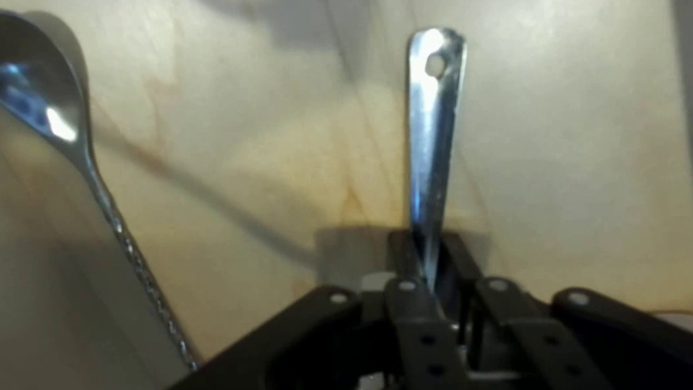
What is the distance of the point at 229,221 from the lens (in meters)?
0.166

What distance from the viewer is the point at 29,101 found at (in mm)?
140

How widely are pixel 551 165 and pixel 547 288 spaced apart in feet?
0.156

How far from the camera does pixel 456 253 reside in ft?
0.488

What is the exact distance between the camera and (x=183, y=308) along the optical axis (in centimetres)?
17.8

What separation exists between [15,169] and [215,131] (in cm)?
6.6

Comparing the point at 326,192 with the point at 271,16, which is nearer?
the point at 271,16

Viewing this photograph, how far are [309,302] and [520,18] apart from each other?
0.339ft

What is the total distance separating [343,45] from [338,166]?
1.50 inches

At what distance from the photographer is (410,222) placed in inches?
6.56

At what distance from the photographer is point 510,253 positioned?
173mm

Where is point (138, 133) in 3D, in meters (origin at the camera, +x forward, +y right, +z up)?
(0.154, -0.067, 0.020)

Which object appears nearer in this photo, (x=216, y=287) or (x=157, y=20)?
(x=157, y=20)

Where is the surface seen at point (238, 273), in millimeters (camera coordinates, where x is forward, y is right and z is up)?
(173, -39, -29)

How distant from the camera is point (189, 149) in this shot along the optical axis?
0.513 ft

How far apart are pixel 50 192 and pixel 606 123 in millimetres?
183

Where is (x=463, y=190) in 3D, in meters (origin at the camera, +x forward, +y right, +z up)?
(0.164, 0.040, 0.002)

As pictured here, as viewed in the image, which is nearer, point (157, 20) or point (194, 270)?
point (157, 20)

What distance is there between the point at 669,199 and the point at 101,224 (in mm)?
195

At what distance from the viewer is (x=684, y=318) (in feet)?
0.592

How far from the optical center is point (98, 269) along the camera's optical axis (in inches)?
6.67
